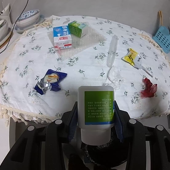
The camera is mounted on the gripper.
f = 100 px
Question: What's the camera depth reading for the yellow wrapper located at (x=133, y=57) (mm)?
Answer: 352 mm

Question: What's the camera depth reading for the blue milk carton located at (x=62, y=37) (mm)?
Answer: 304 mm

Question: What's the camera depth reading for the green label located at (x=96, y=108) (mm)?
Answer: 92 mm

Question: What's the camera depth reading for the flowered tablecloth located at (x=80, y=60) (mm)?
Answer: 322 mm

Question: What's the camera depth reading for the crumpled tissue located at (x=114, y=77) (mm)?
Answer: 300 mm

Question: What's the camera depth reading for the blue utensil basket located at (x=165, y=39) (mm)?
Answer: 391 mm

Question: In terms of distance from the camera, by what margin does the black-lined bin located at (x=103, y=156) exceed the blue snack wrapper located at (x=49, y=82) (mm)?
Answer: 217 mm

